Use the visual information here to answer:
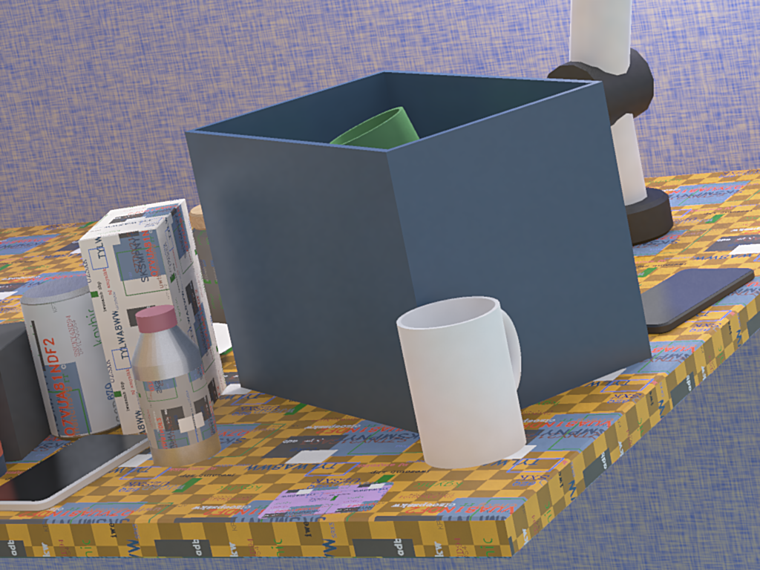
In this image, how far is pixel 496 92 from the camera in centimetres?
208.2

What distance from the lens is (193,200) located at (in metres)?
2.902

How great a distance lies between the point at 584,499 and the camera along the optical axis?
9.126 feet

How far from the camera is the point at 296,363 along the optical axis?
2080 millimetres

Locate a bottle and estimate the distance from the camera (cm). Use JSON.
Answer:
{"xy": [172, 391], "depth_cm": 197.7}

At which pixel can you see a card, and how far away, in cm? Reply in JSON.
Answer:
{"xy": [326, 500], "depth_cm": 184.0}

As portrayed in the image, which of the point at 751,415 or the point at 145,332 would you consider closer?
the point at 145,332

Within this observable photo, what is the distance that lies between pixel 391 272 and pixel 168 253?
0.237 meters

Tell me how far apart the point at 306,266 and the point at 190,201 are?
2.956 ft

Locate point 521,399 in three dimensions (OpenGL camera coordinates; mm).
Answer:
(106, -86, -1959)

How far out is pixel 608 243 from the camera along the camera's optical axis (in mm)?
1989

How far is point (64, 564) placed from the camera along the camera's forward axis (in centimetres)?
315.5

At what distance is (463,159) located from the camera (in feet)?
6.262

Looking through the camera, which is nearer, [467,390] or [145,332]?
[467,390]

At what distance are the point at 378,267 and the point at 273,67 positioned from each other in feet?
2.967

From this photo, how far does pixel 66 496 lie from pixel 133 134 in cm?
100.1

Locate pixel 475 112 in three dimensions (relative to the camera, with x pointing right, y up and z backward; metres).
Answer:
(0.077, 0.140, -2.116)

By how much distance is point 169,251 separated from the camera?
81.79 inches

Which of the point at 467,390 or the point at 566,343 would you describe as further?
the point at 566,343
